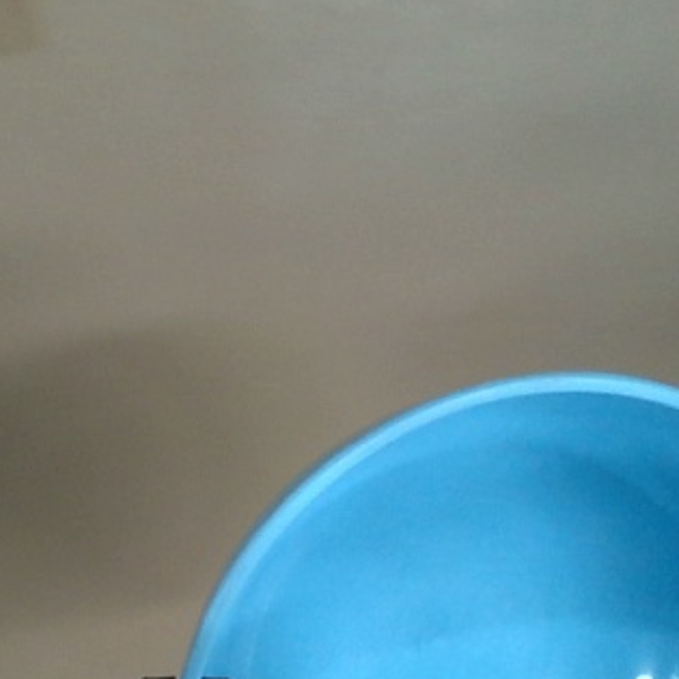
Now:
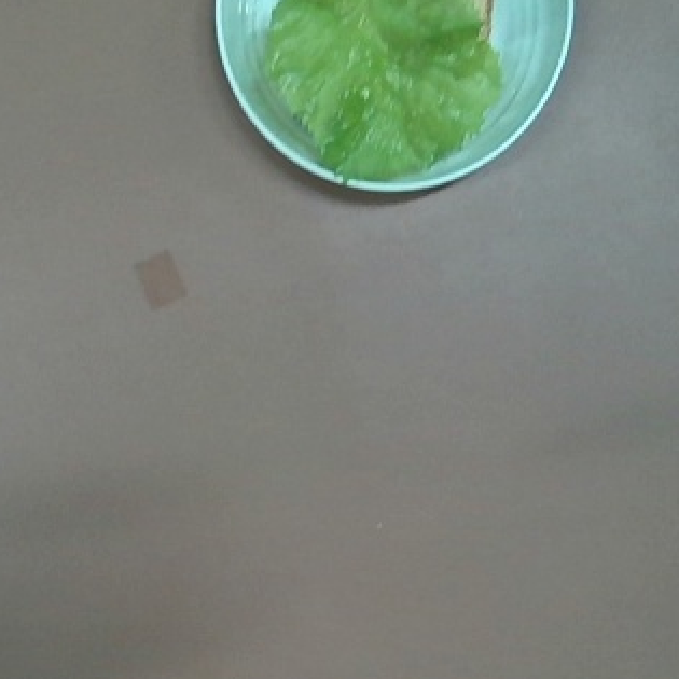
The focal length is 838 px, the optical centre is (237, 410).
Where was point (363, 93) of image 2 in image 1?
out of view
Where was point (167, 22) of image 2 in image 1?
out of view
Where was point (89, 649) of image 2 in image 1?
out of view
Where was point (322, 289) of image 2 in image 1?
[233, 63]
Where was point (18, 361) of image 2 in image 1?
out of view
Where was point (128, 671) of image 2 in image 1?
out of view
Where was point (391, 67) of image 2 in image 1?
out of view
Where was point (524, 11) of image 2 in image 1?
out of view
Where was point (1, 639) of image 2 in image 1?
out of view
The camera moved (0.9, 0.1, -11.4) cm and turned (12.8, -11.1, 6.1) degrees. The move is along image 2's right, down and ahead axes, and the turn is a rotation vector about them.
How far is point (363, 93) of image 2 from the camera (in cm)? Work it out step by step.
Match in image 1: out of view, so can't triangulate
Depth by eye ≈ 45.9 cm
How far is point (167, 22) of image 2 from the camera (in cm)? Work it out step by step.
Match in image 1: out of view, so can't triangulate
Depth by eye ≈ 48.8 cm
